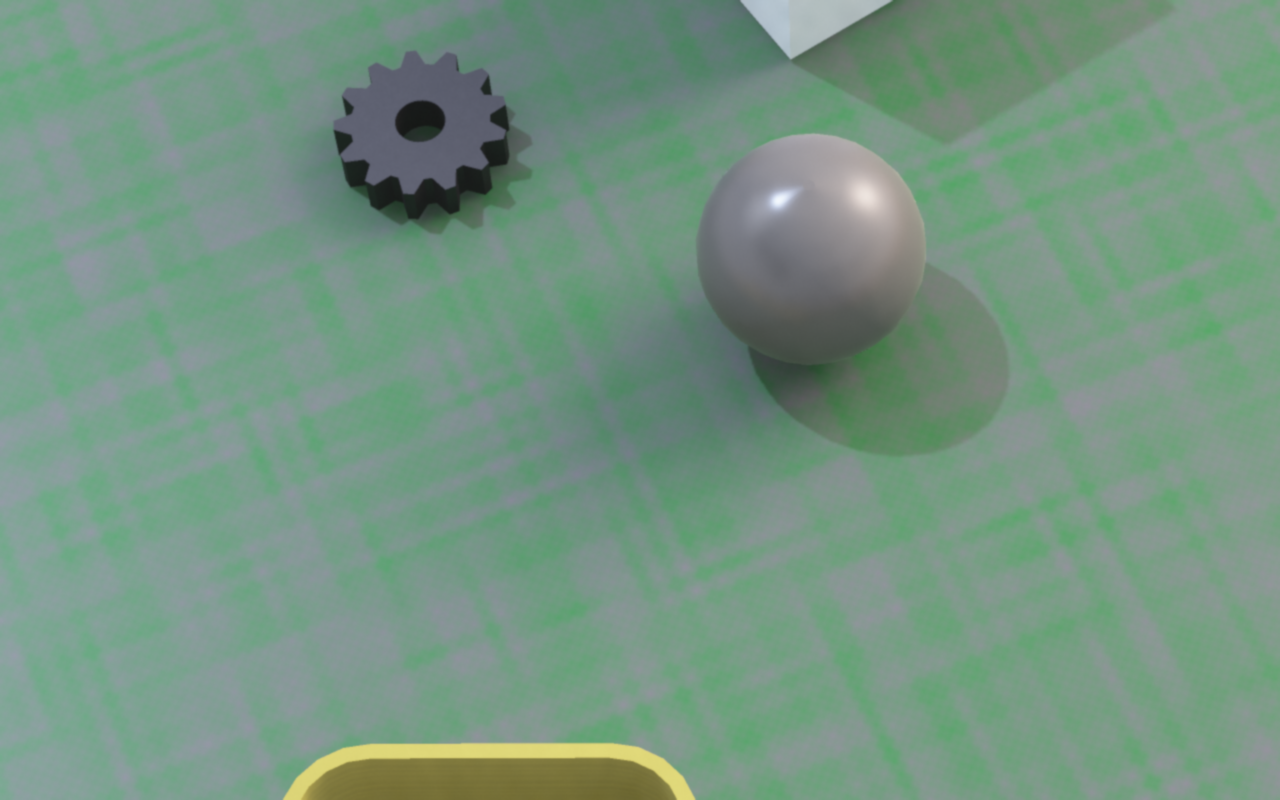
The physical width of the ball comes out to 1.7 inches.
The gear at (434, 159) lies at a distance from the ball at (810, 249) of about 3.5 inches.
The distance between the lens and the ball is 27.5 inches.
